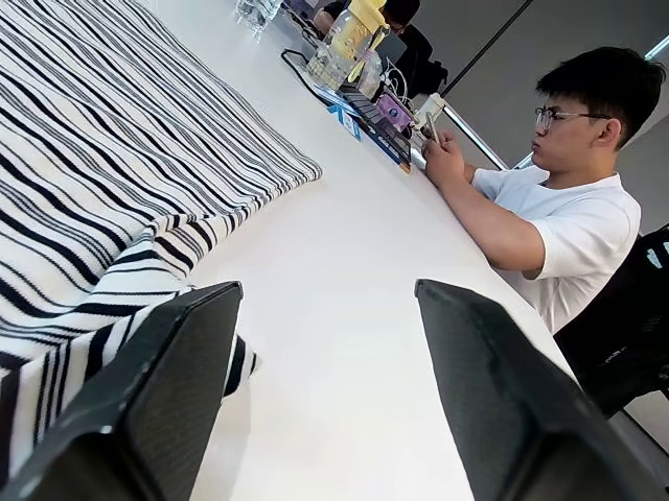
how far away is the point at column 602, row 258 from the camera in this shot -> approximately 61.9cm
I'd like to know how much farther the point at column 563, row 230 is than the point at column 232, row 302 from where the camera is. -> approximately 51.3cm
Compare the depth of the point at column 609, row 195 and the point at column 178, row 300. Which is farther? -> the point at column 609, row 195
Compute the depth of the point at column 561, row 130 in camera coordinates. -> approximately 69.1cm
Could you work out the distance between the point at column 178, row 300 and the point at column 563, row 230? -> approximately 72.2cm
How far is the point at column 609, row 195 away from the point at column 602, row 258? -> approximately 13.9cm
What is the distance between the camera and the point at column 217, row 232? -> approximately 17.3cm
